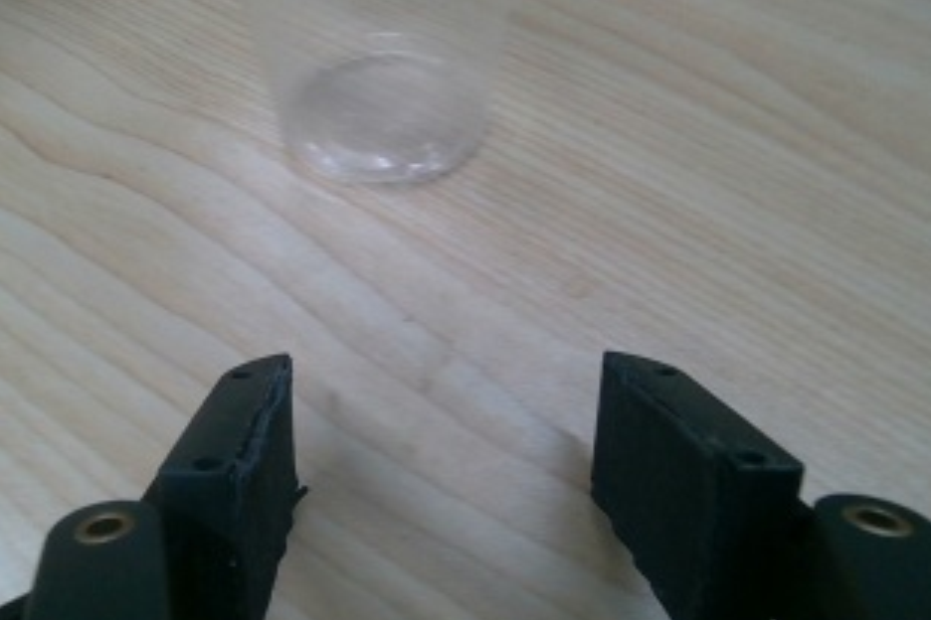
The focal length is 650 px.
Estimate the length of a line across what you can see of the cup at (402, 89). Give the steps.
True size ~ 4.6 cm
Endpoints: (273, 89), (490, 89)
Size in pixels = 490 - 273 = 217 px
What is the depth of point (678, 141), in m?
0.149
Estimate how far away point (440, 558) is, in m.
0.105
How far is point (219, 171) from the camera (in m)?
0.148
